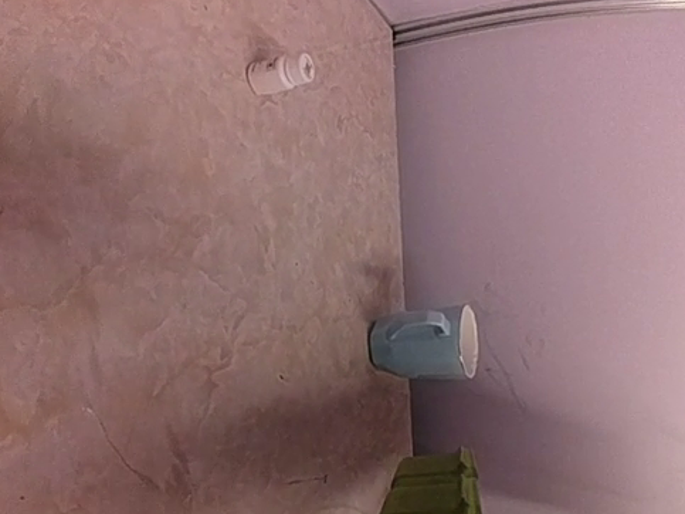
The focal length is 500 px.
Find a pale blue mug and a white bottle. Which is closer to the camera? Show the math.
Pale blue mug: pixel (429, 344), depth ≈ 53.1 cm
White bottle: pixel (274, 75), depth ≈ 36.3 cm
Compare the depths: 36.3 < 53.1
Answer: white bottle
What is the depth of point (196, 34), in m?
0.307
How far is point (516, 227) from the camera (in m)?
0.724
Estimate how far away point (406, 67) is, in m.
0.780
